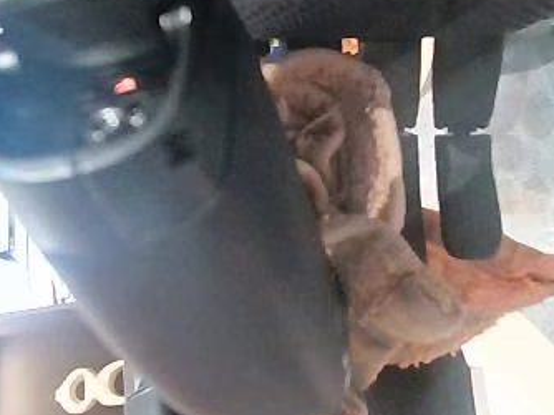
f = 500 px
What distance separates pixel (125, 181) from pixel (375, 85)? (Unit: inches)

I get 2.2 in.

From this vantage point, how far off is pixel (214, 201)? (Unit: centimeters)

Maybe 6.5 cm.

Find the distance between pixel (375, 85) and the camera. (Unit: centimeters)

9.5 cm.

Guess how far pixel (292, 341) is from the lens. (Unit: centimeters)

8.2 cm, roughly.

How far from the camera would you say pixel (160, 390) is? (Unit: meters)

About 0.086 m.

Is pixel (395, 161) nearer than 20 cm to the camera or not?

yep

